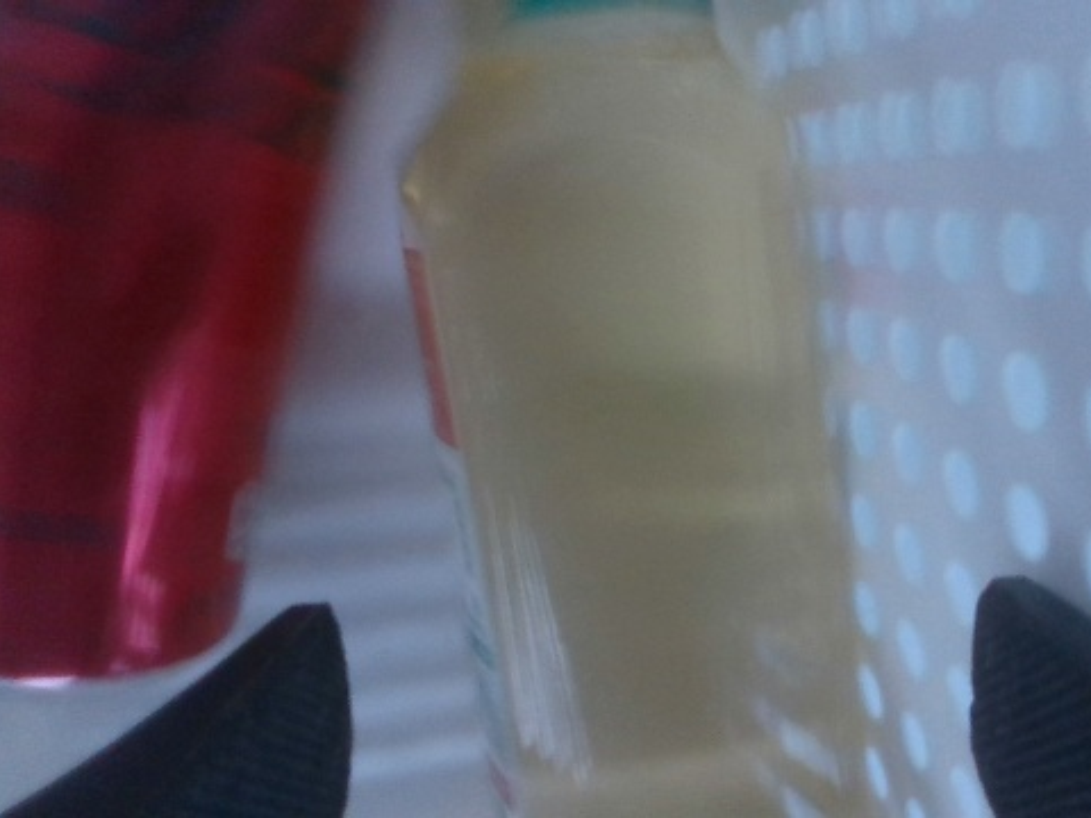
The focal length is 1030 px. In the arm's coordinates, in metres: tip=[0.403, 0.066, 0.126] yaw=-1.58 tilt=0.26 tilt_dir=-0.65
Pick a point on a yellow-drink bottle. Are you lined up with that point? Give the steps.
Yellow-drink bottle: pixel (635, 387)
Going straight down, the gripper lands at: (594, 513)
Gap right in the picture ≈ 0.009 m
Gap up in the picture ≈ 0.023 m
Picture right, in the arm's axes = (cos(yaw), sin(yaw)) = (cos(-1.58), sin(-1.58)) = (-0.009, -1.000)
Picture up, in the arm's axes = (-sin(yaw), cos(yaw)) = (1.000, -0.009)
Move = gap right × picture right + gap up × picture up = 0.009 × (-0.009, -1.000) + 0.023 × (1.000, -0.009) = (0.023, -0.009) m
Goal = tip + move = (0.403, 0.066) + (0.023, -0.009) = (0.426, 0.057) m
Distance to move = √(0.023² + (-0.009)²) = 0.025 m
Lined up (within 0.02 m)? 0.025 ≥ 0.02, so no
